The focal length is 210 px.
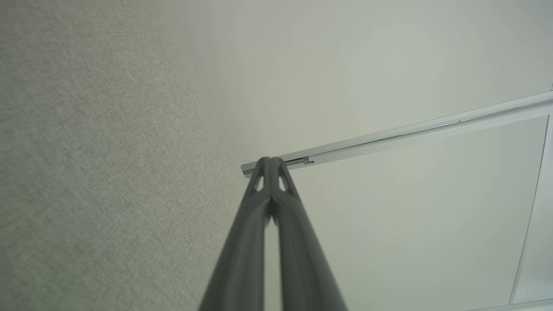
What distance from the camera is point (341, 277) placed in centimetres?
97.4

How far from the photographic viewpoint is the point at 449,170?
2.326ft

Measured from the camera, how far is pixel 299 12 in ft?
1.879

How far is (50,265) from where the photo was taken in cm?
11.6

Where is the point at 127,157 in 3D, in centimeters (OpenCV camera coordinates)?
(-12.9, 0.7, 18.0)

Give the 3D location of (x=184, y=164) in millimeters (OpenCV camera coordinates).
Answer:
(-109, 18, 250)

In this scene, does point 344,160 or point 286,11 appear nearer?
point 286,11

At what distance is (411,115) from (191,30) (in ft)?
2.357

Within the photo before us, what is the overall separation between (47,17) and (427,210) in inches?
40.53

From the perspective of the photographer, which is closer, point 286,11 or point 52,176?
point 52,176

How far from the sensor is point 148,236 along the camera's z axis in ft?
0.598

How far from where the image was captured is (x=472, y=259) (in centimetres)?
83.7

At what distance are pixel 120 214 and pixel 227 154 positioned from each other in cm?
22.1

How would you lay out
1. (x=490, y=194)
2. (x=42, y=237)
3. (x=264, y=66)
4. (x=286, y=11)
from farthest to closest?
(x=490, y=194) → (x=264, y=66) → (x=286, y=11) → (x=42, y=237)

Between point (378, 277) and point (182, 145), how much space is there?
109.6 centimetres

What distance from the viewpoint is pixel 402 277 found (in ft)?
3.117

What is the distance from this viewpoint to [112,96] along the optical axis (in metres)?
0.181

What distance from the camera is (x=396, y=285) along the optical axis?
3.192 ft

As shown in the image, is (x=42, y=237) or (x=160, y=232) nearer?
(x=42, y=237)

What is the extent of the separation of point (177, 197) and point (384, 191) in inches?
29.69

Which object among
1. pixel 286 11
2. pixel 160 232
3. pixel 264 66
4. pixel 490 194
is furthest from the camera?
pixel 490 194

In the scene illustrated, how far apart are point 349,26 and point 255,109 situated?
0.363m

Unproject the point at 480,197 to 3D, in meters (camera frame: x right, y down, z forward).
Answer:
(0.737, 0.174, 0.734)
